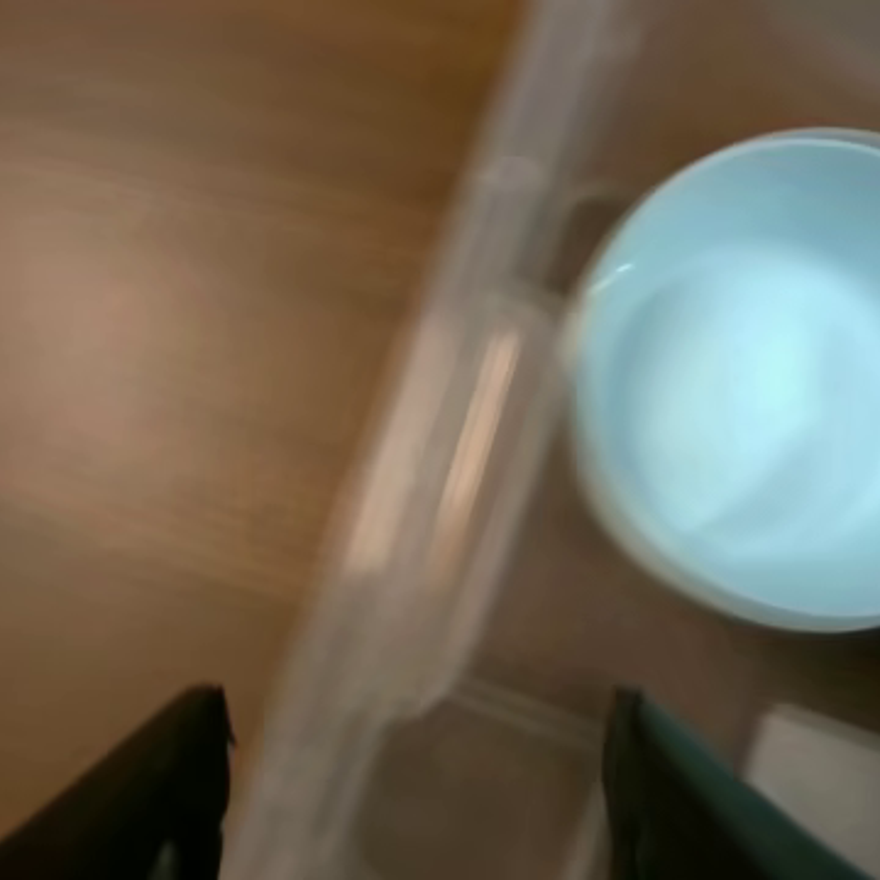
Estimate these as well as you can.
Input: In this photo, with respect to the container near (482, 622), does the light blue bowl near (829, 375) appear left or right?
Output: right
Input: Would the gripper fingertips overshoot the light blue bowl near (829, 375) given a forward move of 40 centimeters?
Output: yes
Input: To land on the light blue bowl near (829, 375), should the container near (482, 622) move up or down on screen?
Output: up
